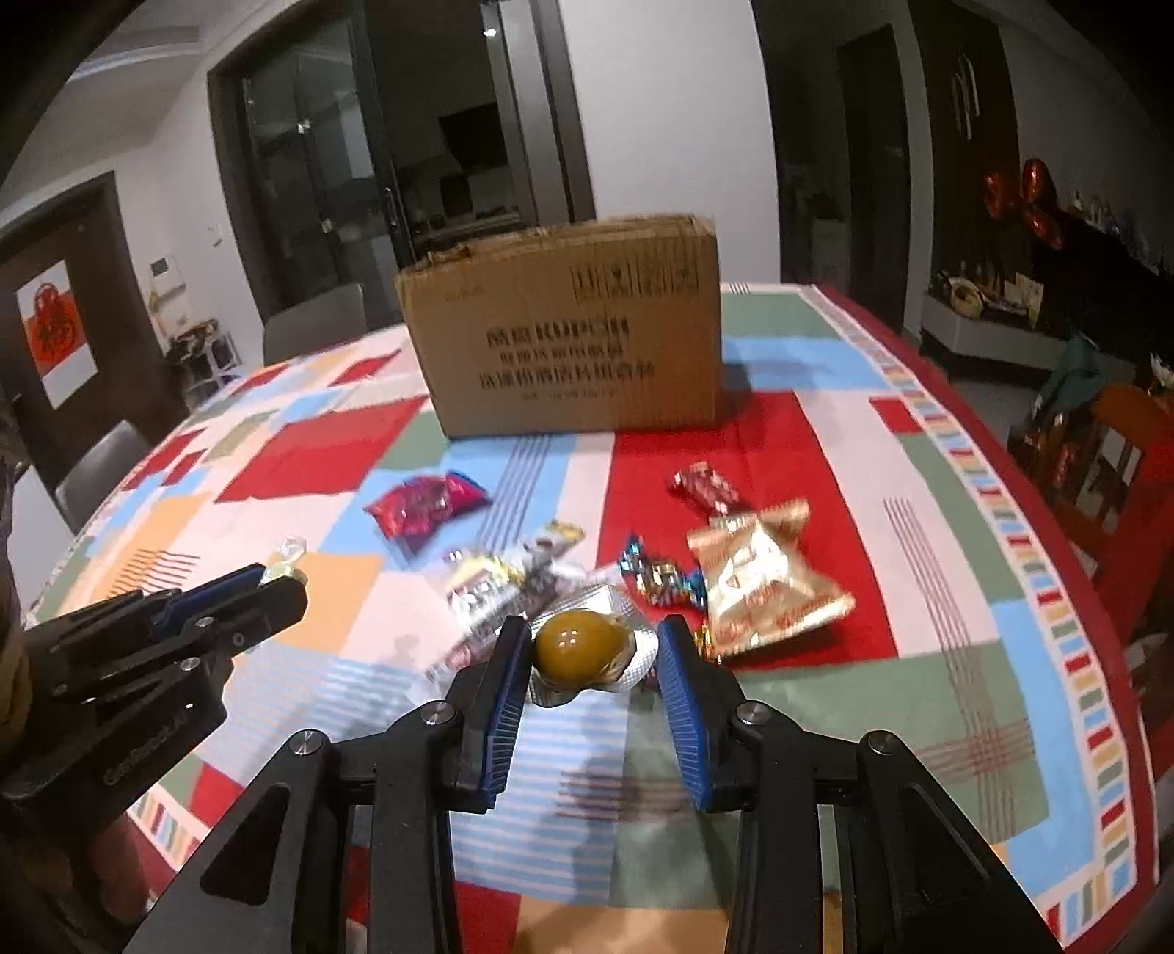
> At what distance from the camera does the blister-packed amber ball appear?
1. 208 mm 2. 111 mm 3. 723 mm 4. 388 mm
2
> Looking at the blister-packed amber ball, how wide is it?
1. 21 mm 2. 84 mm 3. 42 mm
1
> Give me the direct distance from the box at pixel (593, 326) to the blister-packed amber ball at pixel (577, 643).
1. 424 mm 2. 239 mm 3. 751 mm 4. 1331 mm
2
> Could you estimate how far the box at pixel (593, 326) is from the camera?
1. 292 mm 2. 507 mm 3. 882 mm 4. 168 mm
1
